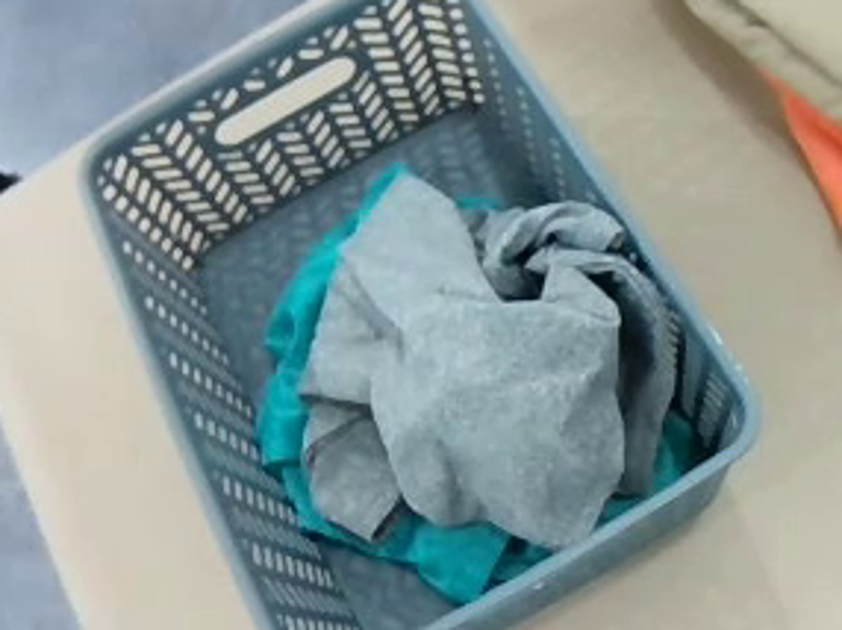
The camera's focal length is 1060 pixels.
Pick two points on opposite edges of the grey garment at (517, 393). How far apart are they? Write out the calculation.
Real size ≈ 17.3 cm
Edges: (317, 336), (657, 433)
Size in the image = sqrt((657 - 317)^2 + (433 - 336)^2) = 354 px
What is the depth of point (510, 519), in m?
0.464
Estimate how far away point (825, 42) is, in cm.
54.9
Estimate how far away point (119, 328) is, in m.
0.609
